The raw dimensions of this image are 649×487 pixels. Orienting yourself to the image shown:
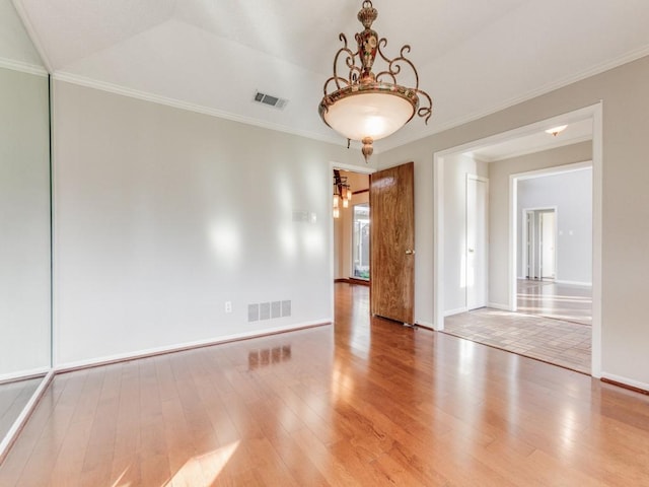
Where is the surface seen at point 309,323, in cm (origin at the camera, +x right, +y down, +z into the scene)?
(-20, 110, 413)

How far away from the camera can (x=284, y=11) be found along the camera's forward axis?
2359 mm

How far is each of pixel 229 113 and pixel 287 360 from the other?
9.33 ft

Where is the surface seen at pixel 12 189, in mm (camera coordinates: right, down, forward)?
(-2157, -375, 2061)

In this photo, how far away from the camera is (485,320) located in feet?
14.7

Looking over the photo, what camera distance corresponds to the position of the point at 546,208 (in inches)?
333

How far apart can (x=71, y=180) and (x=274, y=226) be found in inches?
80.3

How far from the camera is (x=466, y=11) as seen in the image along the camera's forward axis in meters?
2.37

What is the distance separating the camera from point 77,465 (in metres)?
1.59

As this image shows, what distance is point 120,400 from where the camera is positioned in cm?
224

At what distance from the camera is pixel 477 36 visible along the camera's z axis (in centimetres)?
263

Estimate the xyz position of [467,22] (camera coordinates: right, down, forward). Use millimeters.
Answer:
(1198, -1842, 2488)

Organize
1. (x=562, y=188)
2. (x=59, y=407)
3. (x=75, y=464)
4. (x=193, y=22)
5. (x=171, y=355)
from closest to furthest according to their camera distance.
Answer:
(x=75, y=464), (x=59, y=407), (x=193, y=22), (x=171, y=355), (x=562, y=188)

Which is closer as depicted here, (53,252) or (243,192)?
(53,252)

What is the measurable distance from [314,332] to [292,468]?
2.33 metres

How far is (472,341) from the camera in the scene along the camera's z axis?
3.53 metres

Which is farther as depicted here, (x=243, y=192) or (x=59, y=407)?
(x=243, y=192)

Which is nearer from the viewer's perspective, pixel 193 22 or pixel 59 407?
pixel 59 407

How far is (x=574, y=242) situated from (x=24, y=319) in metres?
10.6

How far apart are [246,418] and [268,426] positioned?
0.60 feet

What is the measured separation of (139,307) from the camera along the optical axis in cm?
302

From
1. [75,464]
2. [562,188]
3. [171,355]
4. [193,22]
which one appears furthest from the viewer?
[562,188]

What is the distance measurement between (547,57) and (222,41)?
9.49ft
